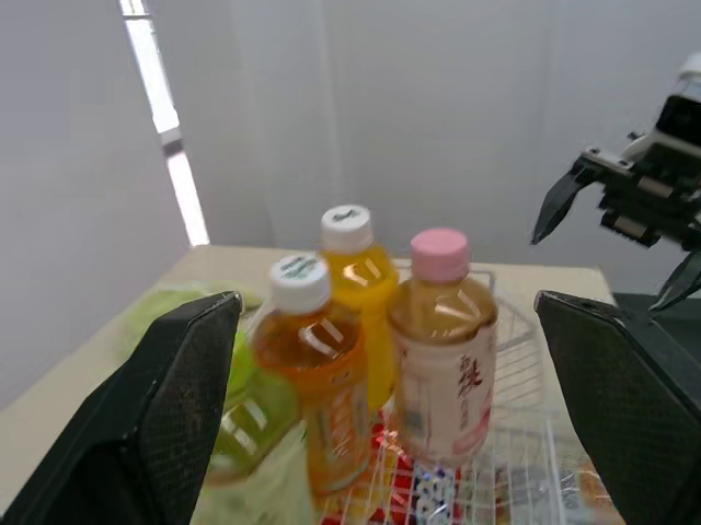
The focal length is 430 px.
### Distance of the point at (642, 172) from the lens? (Unit: cm) Return JSON.
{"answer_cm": 25.4}

### Distance of the point at (598, 329) from the lens? (Unit: cm) Return JSON.
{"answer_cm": 7.6}

### Distance of the point at (600, 163) from the lens? (Unit: cm) Return JSON.
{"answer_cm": 27.1}

### Distance of the point at (341, 336) from the lens? (Unit: cm) Return JSON.
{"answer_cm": 21.8}

### Distance of the point at (125, 63) from the lens? (Unit: cm) Return JSON.
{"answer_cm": 78.8}

### Distance of the point at (629, 312) from the lens? (Unit: cm) Return JSON.
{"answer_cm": 7.7}

### What is the direct line distance between the point at (598, 329) and the point at (341, 336)? (Unit: cm) Return JSON.
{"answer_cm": 15.3}

### Find the depth of the point at (292, 370). (Unit: cm) Return JSON.
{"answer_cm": 21.0}

